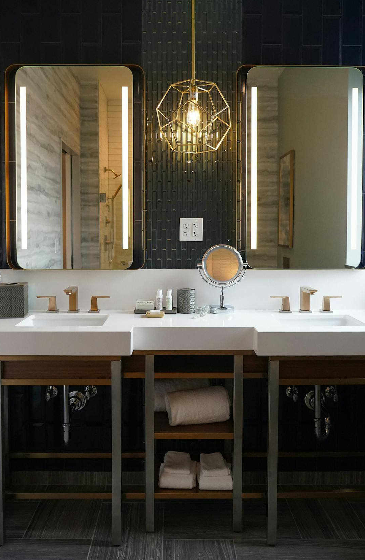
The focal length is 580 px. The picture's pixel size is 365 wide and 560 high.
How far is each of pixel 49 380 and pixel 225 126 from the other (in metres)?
1.44

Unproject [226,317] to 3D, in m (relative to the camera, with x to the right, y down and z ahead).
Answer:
(0.20, 0.17, 2.57)

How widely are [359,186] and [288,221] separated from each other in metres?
0.39

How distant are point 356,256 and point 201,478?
128 centimetres

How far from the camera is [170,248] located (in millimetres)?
2810

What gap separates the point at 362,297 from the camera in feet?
9.25

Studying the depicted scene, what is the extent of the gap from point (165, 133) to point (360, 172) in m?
0.95

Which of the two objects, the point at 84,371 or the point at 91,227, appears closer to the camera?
the point at 84,371

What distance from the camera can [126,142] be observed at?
2.76 meters

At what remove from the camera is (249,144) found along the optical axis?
2766 millimetres

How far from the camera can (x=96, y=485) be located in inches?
113

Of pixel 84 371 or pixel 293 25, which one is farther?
pixel 293 25

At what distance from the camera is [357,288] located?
2.82 meters

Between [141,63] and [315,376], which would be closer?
[315,376]

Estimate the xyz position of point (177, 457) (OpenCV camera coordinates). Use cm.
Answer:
(-2, 82, 263)

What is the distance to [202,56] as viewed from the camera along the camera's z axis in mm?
2756

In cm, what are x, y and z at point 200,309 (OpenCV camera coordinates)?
(8, 14, 263)

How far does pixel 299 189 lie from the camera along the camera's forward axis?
277 centimetres

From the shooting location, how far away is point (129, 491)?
8.18 feet

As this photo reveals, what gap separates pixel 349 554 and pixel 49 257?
1.84 metres

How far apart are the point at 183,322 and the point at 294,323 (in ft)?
1.63
